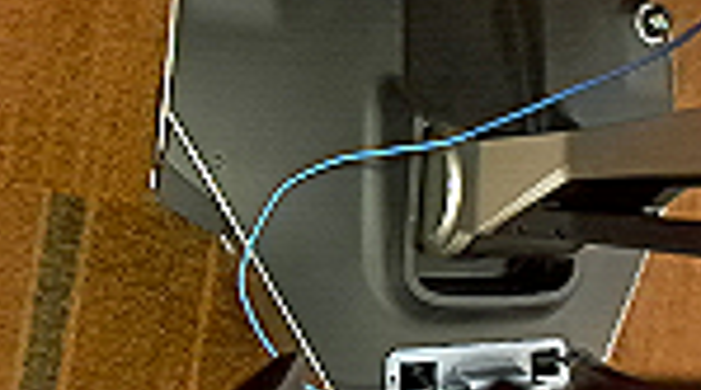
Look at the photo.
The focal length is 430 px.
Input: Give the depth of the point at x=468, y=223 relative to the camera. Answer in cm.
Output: Around 34.0 centimeters.
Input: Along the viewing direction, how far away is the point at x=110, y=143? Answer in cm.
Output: About 63.0 centimeters.
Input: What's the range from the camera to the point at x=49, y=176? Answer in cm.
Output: That's 61.1 centimeters.
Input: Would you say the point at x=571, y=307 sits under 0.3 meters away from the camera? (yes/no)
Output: No.
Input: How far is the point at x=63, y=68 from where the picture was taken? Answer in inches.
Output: Estimated at 24.1 inches.
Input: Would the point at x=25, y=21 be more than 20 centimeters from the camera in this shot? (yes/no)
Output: Yes.
